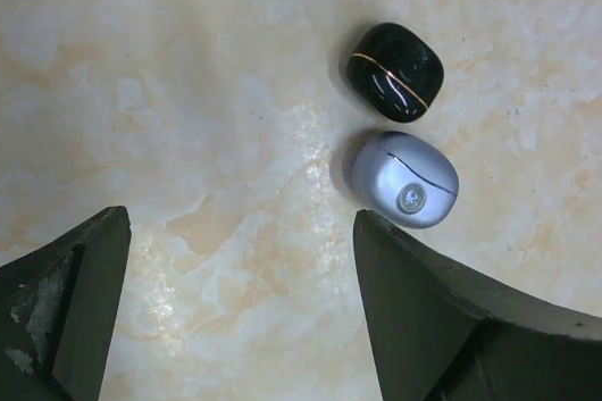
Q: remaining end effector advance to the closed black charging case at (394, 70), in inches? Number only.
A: 4.8
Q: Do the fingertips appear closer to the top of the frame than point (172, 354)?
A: Yes.
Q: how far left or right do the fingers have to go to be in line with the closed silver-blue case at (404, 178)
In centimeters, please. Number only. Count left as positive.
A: -8.9
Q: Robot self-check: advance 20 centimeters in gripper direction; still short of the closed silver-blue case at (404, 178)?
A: No.
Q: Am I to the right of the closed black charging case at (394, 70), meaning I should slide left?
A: No.
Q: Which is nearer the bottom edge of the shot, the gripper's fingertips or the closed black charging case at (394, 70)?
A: The gripper's fingertips.
